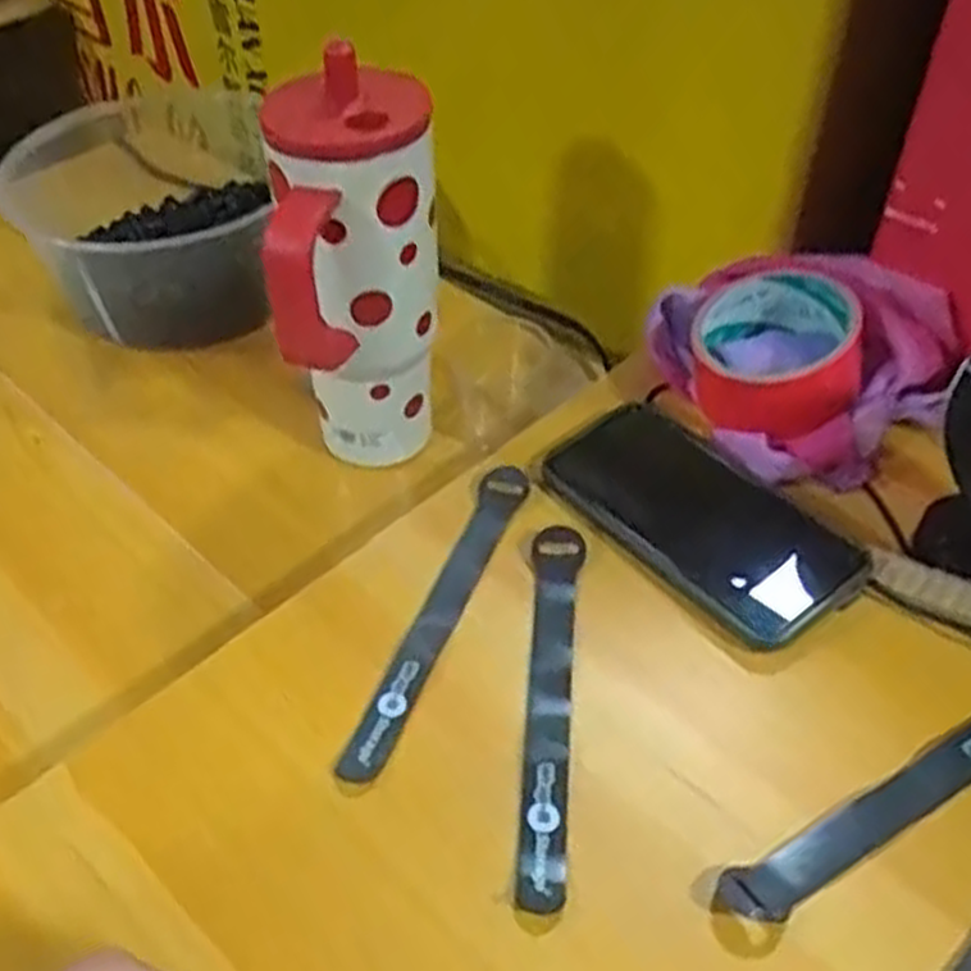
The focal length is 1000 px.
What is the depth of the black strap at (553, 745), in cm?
45.0
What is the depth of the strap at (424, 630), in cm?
48.7
